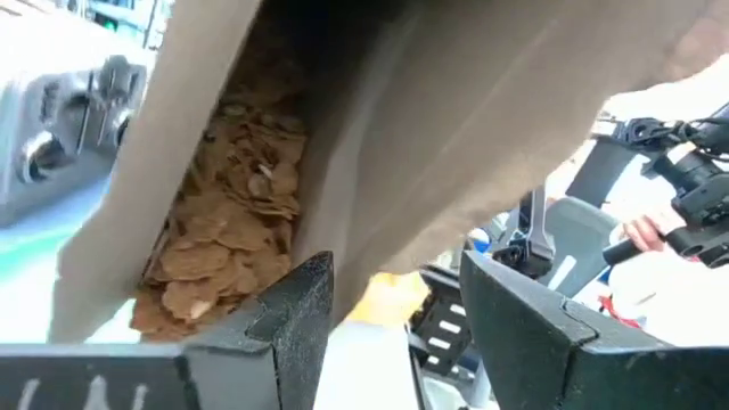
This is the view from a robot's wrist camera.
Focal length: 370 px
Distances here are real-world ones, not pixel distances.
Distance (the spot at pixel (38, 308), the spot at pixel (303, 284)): 14.7 inches.
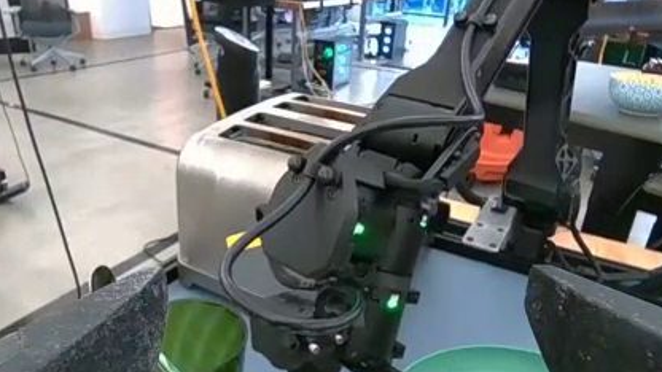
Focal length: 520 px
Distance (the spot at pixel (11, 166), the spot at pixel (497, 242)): 131.6 inches.
